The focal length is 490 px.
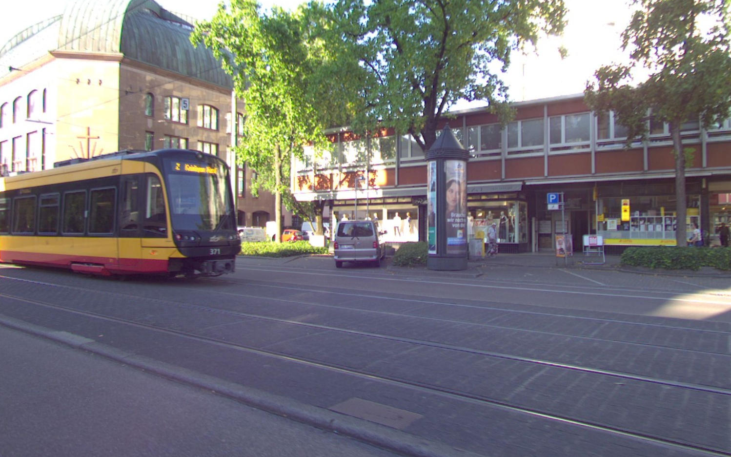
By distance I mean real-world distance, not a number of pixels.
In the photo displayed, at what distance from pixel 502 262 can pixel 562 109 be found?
28.0 ft

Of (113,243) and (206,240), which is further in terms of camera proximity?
(113,243)

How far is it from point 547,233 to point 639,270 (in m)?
13.0

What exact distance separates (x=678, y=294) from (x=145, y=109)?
45148 millimetres

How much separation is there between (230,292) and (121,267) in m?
4.04

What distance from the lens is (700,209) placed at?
2319 cm

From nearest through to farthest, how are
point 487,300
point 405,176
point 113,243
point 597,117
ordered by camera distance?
point 487,300, point 113,243, point 597,117, point 405,176

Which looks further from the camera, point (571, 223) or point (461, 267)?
point (571, 223)

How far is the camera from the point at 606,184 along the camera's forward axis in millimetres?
25072

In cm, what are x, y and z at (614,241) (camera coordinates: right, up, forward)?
(1283, -68, 2492)

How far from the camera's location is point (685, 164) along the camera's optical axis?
1811 centimetres

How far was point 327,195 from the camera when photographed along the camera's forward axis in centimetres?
3338

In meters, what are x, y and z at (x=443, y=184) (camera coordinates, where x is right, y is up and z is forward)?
(2.86, 1.59, 17.83)

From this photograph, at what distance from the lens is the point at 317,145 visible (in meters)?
29.3

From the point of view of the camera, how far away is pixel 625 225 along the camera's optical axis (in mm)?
24631

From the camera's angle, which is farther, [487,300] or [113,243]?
[113,243]

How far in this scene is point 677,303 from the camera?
33.9ft

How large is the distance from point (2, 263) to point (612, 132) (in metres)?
29.6

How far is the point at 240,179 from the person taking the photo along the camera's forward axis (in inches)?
525

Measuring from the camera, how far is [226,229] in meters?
11.7

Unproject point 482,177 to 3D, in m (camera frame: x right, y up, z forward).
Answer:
(6.52, 2.73, 26.92)

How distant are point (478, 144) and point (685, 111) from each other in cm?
1073

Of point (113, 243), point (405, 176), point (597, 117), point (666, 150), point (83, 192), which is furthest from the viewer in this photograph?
point (405, 176)
